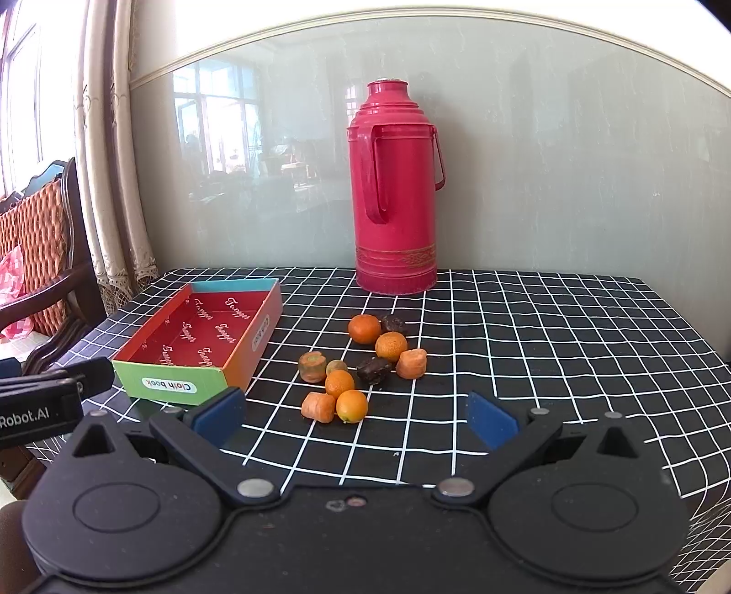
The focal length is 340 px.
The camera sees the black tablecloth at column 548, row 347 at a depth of 41.1 centimeters.
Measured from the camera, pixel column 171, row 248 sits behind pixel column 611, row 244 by 23.6 centimeters.
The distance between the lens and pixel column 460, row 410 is 33.2 centimeters.
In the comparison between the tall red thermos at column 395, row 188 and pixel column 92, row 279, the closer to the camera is the tall red thermos at column 395, row 188.
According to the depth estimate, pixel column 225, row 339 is 48.1 centimeters from the camera.
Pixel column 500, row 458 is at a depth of 6.4 centimeters.
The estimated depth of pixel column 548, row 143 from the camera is 53.7 centimeters.
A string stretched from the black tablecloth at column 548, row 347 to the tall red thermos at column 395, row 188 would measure 32.8 centimeters.
